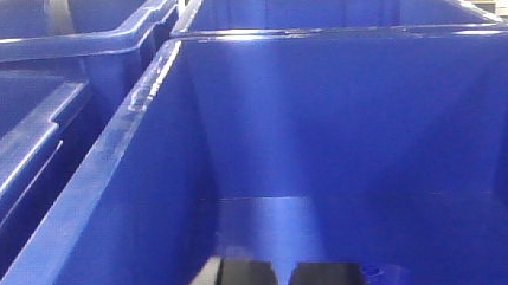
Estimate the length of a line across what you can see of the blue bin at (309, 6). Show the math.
True span ≈ 34.2 cm
Opposite edges: (185, 10), (468, 2)
Span in pixels = √((468 - 185)² + (10 - 2)²) = 283 px
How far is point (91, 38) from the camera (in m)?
0.452
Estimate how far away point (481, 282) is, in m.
0.464
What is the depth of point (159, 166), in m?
0.387
